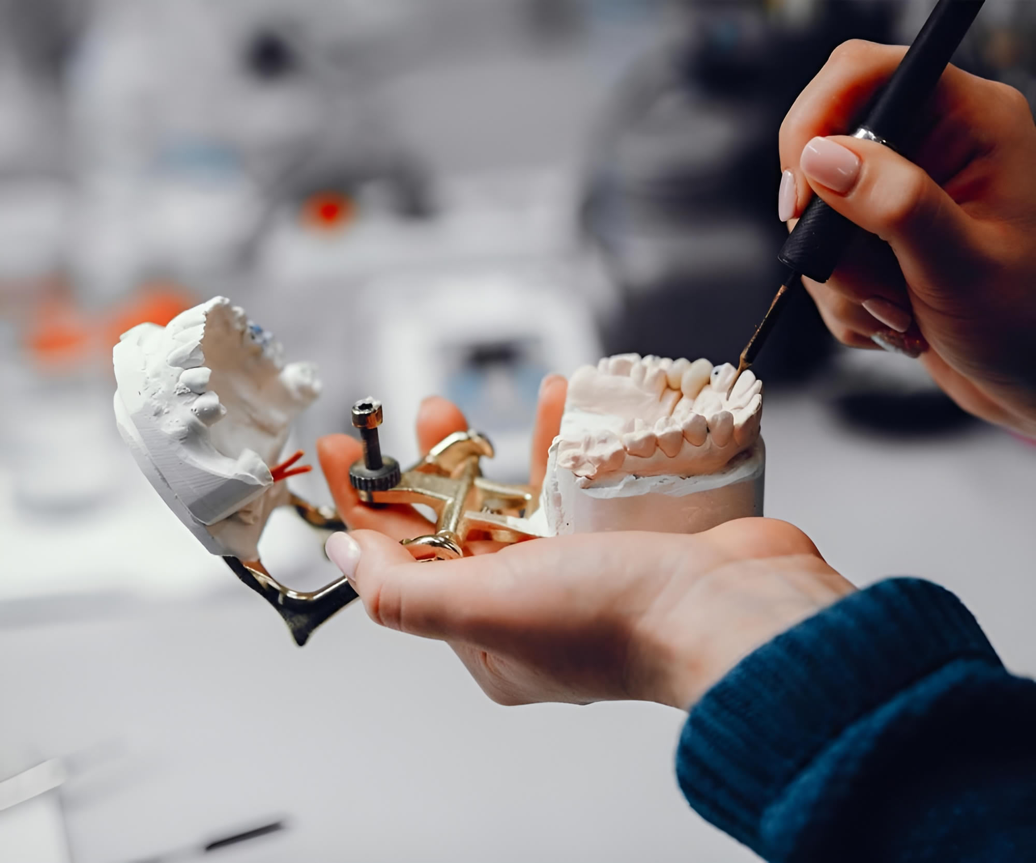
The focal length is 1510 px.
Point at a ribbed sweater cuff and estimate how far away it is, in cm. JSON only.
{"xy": [813, 693], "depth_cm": 39.7}
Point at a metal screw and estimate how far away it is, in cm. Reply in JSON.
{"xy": [369, 431], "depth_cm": 52.1}
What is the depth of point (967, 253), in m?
0.513
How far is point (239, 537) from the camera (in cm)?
50.0
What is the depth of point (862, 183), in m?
0.483
